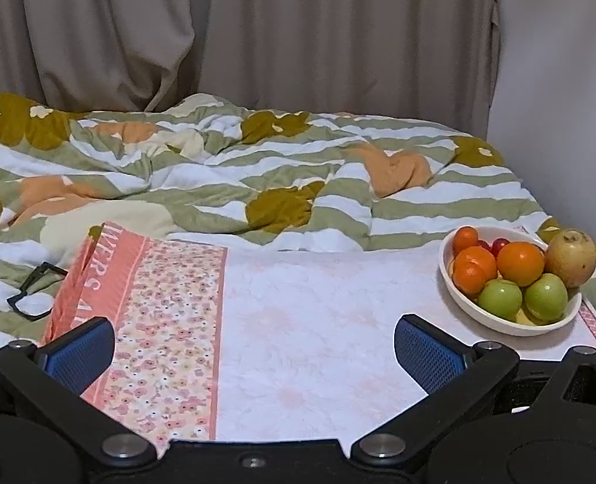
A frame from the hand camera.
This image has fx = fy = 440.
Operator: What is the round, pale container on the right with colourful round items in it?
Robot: Bowl
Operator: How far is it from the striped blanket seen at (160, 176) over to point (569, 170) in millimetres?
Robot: about 1145 millimeters
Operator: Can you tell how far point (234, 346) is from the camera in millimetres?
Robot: about 433 millimeters
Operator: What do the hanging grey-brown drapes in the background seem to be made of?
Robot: They seem to be made of fabric.
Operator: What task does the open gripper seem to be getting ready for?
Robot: It seems to be getting ready to pick up or sort fruit.
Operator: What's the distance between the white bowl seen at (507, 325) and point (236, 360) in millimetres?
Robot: about 288 millimeters
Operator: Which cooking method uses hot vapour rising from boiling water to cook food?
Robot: Steaming
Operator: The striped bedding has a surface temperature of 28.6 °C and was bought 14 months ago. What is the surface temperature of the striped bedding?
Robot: The surface temperature of the striped bedding is 28.6 °C.
